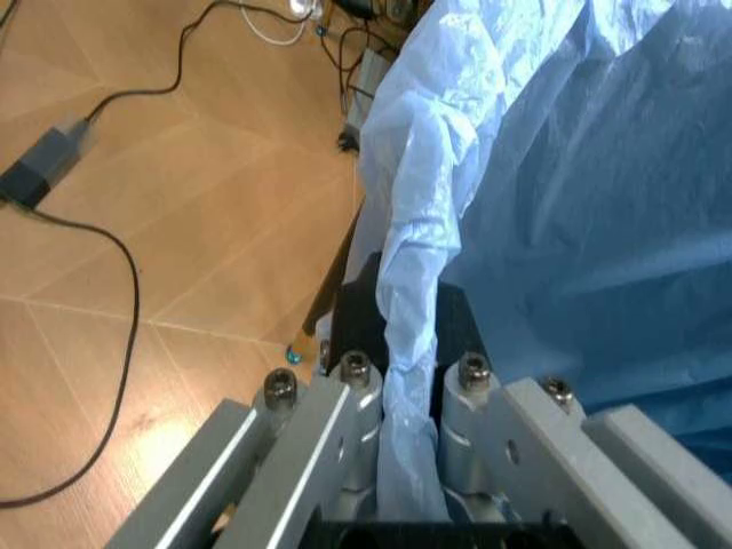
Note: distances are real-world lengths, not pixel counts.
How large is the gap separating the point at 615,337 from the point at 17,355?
2.717ft

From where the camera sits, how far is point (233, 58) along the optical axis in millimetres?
978

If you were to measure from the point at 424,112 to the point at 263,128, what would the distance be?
0.923 metres

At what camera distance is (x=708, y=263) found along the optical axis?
0.575ft

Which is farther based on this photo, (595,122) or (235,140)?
(235,140)

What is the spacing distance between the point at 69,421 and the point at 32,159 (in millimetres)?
381

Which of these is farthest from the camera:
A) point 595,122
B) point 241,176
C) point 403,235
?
point 241,176

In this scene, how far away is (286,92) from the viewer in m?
1.007

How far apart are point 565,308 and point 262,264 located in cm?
70.1

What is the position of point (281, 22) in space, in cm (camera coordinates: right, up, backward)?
(-24.9, 56.4, -109.0)

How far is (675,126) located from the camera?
0.161 m

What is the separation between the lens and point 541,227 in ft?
0.621

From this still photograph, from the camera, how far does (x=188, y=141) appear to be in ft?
2.795

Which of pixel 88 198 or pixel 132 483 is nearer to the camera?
pixel 132 483

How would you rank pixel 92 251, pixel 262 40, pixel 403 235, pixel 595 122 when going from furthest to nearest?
pixel 262 40
pixel 92 251
pixel 595 122
pixel 403 235

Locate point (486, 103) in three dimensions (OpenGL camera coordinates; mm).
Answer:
(33, 36, -102)

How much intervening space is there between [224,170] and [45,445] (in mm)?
509

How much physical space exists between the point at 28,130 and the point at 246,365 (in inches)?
22.03

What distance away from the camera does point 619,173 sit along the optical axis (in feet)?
0.570

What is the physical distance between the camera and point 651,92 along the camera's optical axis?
158 mm

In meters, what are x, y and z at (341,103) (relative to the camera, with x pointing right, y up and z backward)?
(-0.071, 0.375, -1.070)

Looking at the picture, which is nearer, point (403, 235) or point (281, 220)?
point (403, 235)

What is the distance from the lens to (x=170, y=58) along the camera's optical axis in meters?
0.908
